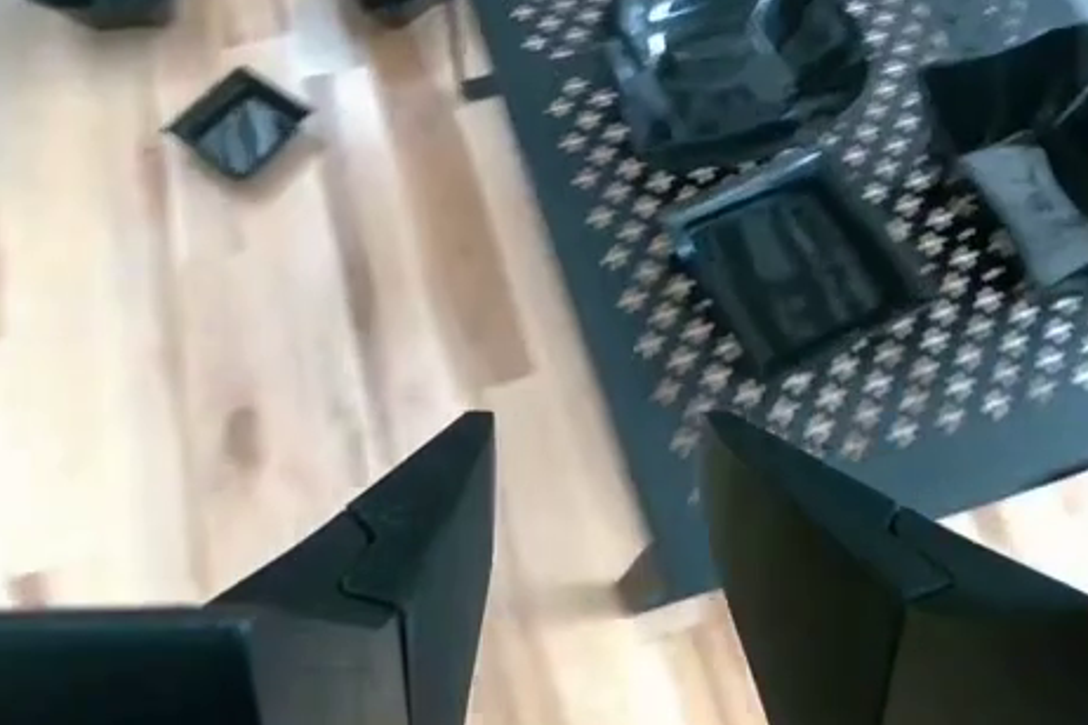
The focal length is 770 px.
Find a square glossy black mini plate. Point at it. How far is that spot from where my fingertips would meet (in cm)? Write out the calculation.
Where the fingertips would meet: pixel (609, 439), depth ≈ 10.9 cm
Square glossy black mini plate: pixel (234, 128), depth ≈ 44.9 cm
Ahead = object depth − fingertip depth = 44.9 − 10.9 = 34.0 cm
Right of the fingertips ≈ -18.8 cm
Down from the fingertips ≈ -12.5 cm
Total distance = √(ahead² + right² + down²) = √(34.0² + (-18.8)² + (-12.5)²) = 40.8 cm
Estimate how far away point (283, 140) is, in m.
0.450
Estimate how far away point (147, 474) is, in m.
0.374
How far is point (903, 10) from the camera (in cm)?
29.8
